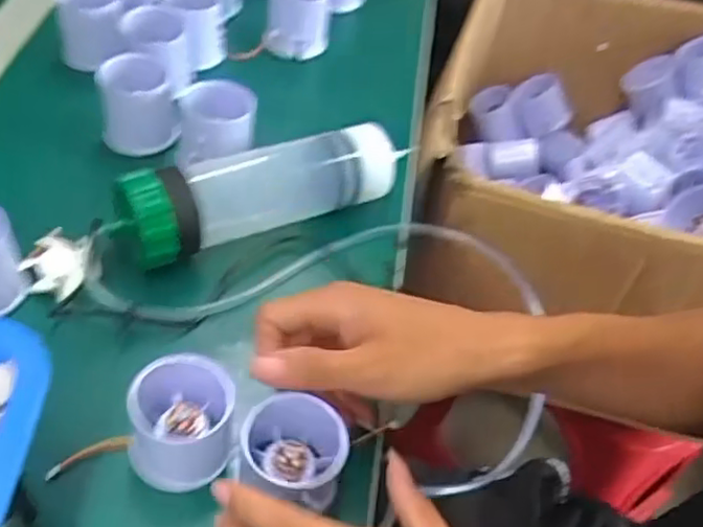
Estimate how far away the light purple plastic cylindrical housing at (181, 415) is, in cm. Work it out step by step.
Edge pixels: (179, 353), (179, 494)
Actual size ≈ 7.6 cm
Size in the image = 494 - 353 = 141 px
Focal length ≈ 690 px
Depth = focal length · actual size / size in the image = 690 · 7.6 / 141 = 37.2 cm
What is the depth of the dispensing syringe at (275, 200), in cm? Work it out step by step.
Edge pixels: (114, 232), (393, 143)
Actual size ≈ 20.0 cm
Size in the image = √((393 - 114)² + (232 - 143)²) = 293 px
Depth = focal length · actual size / size in the image = 690 · 20.0 / 293 = 47.1 cm
